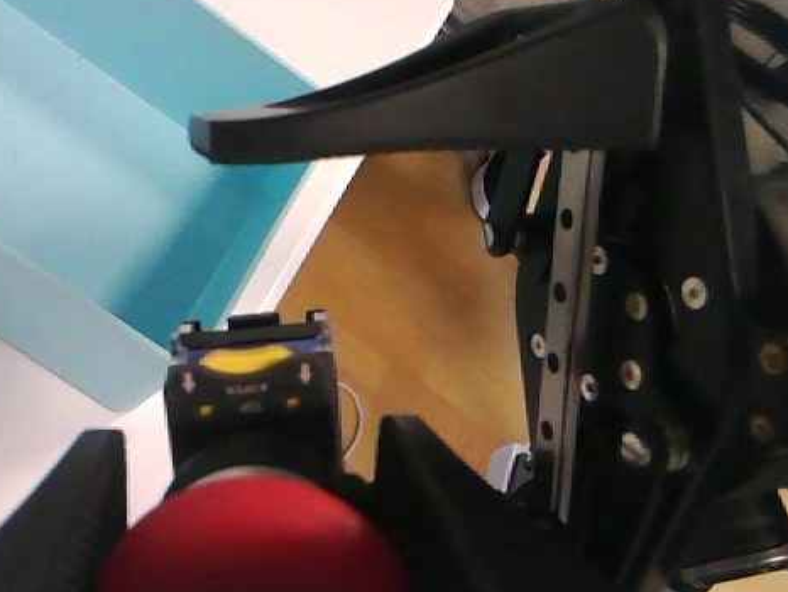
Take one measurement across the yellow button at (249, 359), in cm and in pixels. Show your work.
True span ≈ 1.5 cm
Endpoints: (204, 365), (291, 355)
Span in the image = √((291 − 204)² + (365 − 355)²) = 88 px
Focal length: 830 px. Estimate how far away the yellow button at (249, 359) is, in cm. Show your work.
Depth = focal length × true span ÷ span in the image = 830 × 1.5 ÷ 88 = 14.1 cm
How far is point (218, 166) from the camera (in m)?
0.621
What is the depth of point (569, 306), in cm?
17.9
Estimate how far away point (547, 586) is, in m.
0.081
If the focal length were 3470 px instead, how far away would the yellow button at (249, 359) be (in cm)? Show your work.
Depth = focal length × true span ÷ span in the image = 3470 × 1.5 ÷ 88 = 59.1 cm
